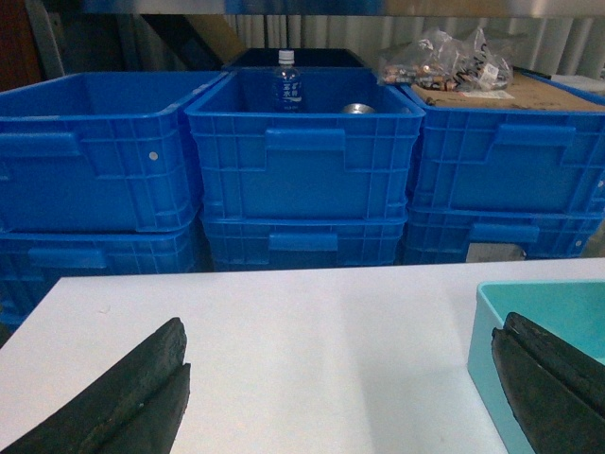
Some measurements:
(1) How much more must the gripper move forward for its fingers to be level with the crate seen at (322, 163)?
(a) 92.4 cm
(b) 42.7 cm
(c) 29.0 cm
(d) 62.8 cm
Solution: (b)
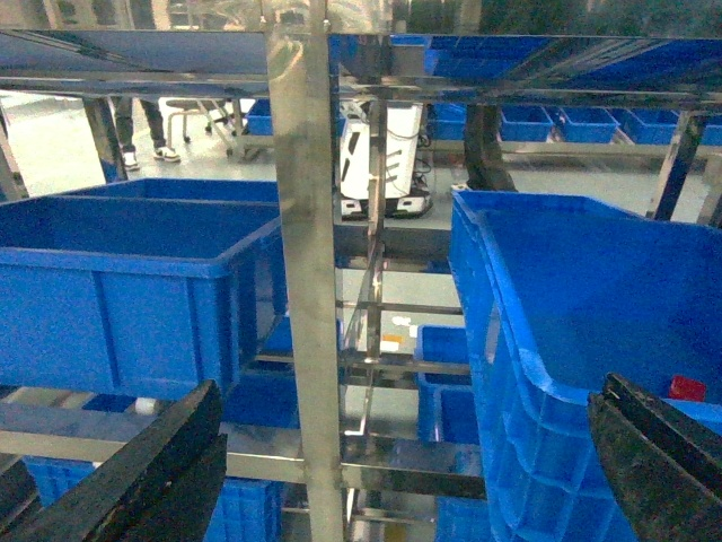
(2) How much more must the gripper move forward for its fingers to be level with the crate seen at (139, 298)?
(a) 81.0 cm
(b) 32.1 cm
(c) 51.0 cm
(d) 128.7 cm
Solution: (b)
